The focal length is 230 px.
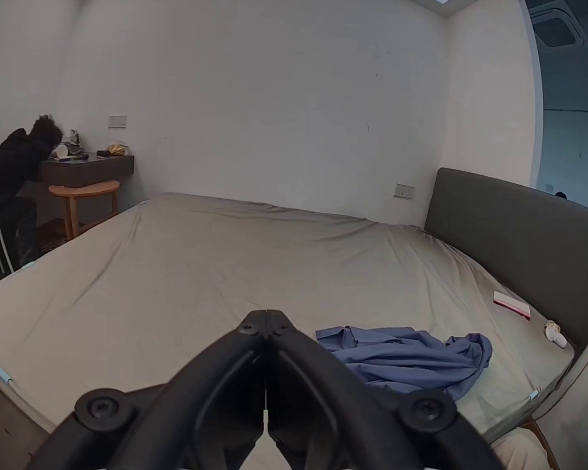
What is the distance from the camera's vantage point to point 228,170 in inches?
57.43

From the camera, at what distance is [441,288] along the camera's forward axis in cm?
83.5

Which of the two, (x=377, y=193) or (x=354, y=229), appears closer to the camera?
(x=354, y=229)

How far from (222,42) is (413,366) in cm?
185.2

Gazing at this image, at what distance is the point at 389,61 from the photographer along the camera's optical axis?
1.267m

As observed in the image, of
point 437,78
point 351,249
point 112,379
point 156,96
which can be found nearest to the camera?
point 112,379

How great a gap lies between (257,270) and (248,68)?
1.277 m

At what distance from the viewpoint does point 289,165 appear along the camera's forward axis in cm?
148.3

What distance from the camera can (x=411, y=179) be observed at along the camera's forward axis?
159.0 centimetres

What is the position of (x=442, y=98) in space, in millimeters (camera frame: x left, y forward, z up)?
(-1190, 1381, 1008)

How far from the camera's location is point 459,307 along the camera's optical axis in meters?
0.709

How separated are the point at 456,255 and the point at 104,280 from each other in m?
1.655

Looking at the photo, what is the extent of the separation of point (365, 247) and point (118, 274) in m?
1.043

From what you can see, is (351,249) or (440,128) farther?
(440,128)

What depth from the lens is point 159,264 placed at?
66.5 cm

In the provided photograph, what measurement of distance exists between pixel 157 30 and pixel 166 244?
5.135ft

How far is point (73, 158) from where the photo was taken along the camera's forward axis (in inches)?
35.40

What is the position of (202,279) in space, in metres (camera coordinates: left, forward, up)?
(0.270, 0.656, -0.137)

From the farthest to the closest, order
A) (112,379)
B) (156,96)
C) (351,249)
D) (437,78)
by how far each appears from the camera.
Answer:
(437,78) > (156,96) > (351,249) > (112,379)

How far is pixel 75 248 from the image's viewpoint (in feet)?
1.907

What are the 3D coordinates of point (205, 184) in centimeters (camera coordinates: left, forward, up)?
(59.8, 147.4, 34.1)

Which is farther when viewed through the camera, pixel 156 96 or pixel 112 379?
pixel 156 96

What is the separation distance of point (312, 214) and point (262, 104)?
0.790m
